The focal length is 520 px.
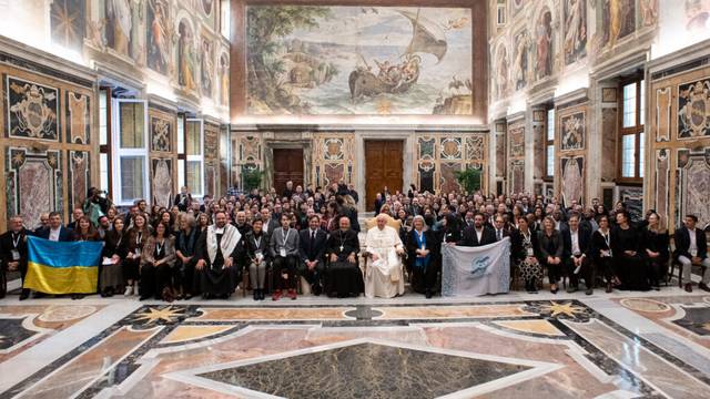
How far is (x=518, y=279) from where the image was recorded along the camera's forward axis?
907 cm

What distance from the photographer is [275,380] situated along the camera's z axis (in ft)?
16.3

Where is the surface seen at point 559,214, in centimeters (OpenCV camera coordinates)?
(423, 31, 1079)

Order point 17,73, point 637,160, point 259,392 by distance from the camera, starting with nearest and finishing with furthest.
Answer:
point 259,392
point 17,73
point 637,160

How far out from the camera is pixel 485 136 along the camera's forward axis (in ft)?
76.1

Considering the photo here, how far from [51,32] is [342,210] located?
21.6ft

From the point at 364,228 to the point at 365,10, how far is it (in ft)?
34.8

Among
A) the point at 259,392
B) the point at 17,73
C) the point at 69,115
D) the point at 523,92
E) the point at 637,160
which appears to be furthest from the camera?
the point at 523,92

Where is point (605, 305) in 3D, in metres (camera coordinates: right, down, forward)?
(3.65, 1.55, 7.63)

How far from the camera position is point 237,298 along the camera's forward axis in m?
8.44

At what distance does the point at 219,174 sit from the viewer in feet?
71.0

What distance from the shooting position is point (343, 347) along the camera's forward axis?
5895 mm

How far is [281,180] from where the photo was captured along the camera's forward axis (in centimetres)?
2366

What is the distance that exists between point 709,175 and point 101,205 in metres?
11.6

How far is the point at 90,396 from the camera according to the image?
459cm

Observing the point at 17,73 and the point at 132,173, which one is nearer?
the point at 17,73

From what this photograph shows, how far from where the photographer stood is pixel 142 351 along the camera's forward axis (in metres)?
5.74

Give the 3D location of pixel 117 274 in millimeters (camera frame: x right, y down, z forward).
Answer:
(-3881, 1221, 8516)

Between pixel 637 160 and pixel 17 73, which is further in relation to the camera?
pixel 637 160

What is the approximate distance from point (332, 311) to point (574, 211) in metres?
6.32

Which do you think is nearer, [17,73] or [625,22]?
[17,73]

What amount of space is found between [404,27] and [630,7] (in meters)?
12.9

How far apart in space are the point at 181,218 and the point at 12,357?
3.73 m
